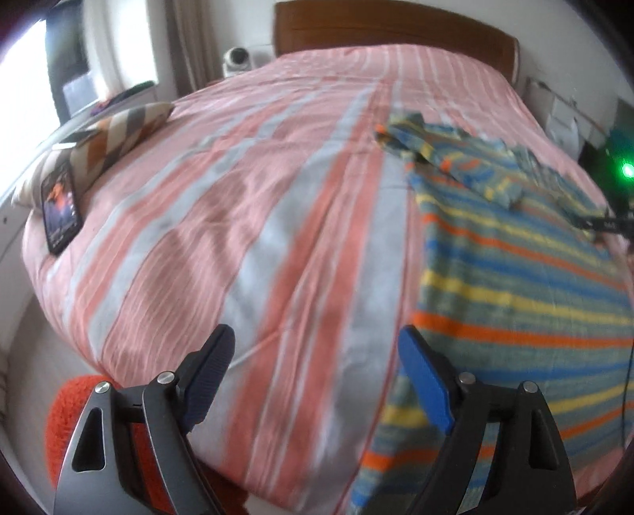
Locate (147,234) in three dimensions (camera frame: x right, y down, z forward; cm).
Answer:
(-14.3, -2.5, 17.2)

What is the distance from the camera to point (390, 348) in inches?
4.82

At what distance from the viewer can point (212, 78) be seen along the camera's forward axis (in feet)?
5.005

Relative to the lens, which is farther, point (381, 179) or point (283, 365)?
point (381, 179)

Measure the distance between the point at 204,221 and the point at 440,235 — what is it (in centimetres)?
18.2

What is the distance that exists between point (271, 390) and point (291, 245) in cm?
9.4

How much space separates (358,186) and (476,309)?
0.140 meters

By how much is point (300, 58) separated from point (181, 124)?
4.185 feet

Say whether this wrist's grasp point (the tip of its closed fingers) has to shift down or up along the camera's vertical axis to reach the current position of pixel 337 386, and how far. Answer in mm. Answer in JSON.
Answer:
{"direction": "down", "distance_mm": 28}

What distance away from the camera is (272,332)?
129mm

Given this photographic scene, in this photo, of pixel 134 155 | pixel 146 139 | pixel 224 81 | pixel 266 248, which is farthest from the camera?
pixel 224 81

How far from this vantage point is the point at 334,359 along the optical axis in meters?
0.121

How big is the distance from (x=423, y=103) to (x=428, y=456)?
0.665 metres

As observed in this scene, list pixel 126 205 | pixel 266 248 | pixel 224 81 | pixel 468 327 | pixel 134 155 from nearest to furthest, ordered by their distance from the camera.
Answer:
pixel 468 327 → pixel 266 248 → pixel 126 205 → pixel 134 155 → pixel 224 81

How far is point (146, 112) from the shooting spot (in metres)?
0.342

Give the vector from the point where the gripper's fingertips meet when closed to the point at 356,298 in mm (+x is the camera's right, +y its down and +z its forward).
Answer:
(23, -15, 8)

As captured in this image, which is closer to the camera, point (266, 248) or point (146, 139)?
point (266, 248)

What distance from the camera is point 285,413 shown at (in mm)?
107

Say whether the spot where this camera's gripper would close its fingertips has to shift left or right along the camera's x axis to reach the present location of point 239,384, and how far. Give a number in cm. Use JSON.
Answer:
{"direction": "left", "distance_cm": 3.9}

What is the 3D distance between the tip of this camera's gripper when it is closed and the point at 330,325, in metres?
0.008

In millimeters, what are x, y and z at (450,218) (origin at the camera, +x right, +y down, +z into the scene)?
(109, -37, 176)

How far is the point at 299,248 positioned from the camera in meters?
0.163

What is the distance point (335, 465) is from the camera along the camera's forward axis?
94 mm

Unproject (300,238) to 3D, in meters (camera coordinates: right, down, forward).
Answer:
(-0.011, -0.018, 0.168)

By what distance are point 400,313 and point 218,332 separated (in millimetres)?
96

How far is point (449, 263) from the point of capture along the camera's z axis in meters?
0.146

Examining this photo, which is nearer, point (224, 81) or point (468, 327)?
point (468, 327)
